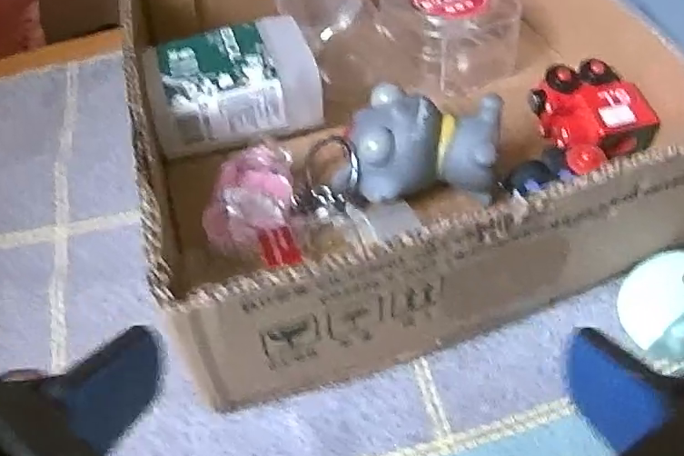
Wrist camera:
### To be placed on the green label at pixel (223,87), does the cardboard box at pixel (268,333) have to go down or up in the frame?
up

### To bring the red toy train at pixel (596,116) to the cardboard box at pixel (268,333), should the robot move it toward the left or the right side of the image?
left

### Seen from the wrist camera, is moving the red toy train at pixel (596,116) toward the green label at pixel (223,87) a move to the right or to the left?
left

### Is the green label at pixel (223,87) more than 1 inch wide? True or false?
true

